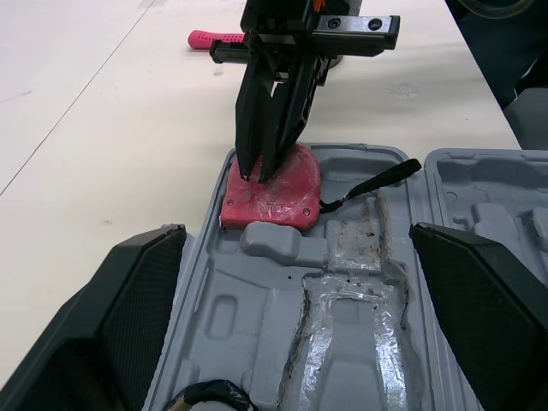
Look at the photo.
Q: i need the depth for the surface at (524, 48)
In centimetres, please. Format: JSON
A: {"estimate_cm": 80.6}
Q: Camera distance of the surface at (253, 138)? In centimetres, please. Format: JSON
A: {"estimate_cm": 19.6}
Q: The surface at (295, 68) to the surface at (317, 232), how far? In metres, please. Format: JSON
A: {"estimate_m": 0.095}
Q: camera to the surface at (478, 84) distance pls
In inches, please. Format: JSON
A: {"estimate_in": 11.4}
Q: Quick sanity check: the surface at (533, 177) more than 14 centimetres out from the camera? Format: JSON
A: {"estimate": true}
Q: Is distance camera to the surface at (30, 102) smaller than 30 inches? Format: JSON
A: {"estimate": true}
